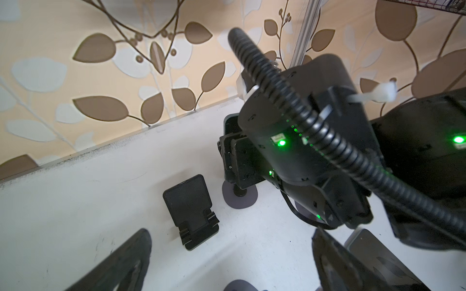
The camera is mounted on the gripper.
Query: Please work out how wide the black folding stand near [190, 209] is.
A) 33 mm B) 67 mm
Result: B) 67 mm
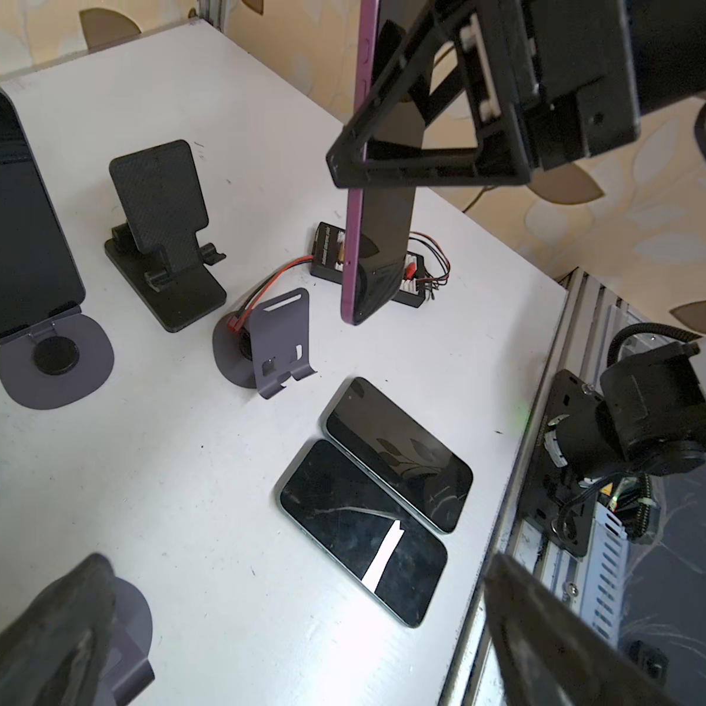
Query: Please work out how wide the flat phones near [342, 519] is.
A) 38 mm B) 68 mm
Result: B) 68 mm
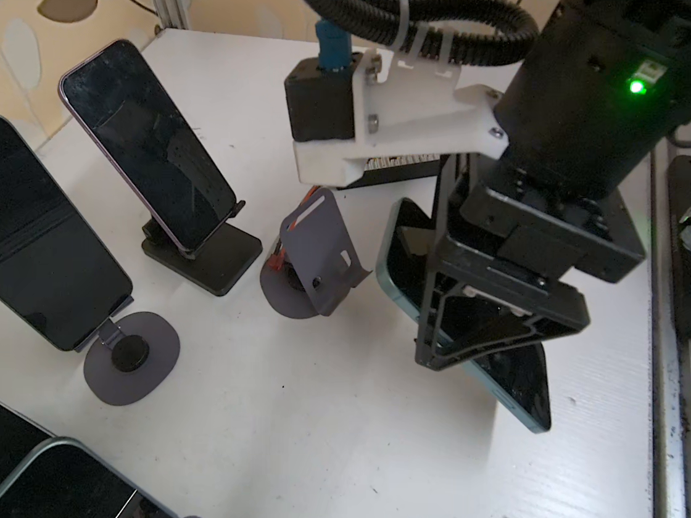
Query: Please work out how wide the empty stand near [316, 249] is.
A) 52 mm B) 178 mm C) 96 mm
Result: C) 96 mm
